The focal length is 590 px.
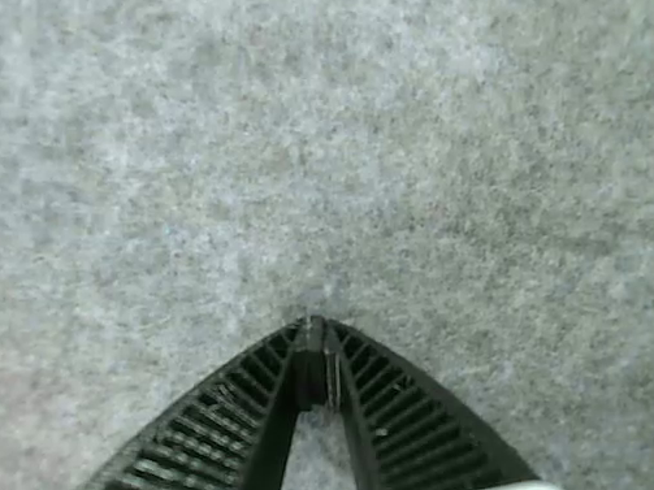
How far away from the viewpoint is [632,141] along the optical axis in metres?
0.12

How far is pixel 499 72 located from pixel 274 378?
74 mm

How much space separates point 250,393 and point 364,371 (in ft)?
0.07

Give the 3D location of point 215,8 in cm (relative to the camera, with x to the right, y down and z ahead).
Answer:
(-2.2, -4.7, 11.8)

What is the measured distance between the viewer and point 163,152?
120 millimetres

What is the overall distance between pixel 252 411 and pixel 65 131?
0.222 ft

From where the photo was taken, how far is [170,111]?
0.12 metres

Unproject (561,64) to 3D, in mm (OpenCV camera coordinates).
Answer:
(47, -36, 118)

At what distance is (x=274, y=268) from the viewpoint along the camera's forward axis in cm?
12.0

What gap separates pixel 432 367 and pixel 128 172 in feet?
0.24

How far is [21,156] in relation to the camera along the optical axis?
12.0 centimetres

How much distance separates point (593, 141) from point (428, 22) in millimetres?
41

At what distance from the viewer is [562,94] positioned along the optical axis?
11.8cm

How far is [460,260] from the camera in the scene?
12.0 centimetres

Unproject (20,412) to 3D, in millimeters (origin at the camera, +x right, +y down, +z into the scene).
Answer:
(-62, 34, 122)

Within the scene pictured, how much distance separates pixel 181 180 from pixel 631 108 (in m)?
0.09

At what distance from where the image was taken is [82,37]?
11.8cm

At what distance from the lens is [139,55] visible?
0.12 m
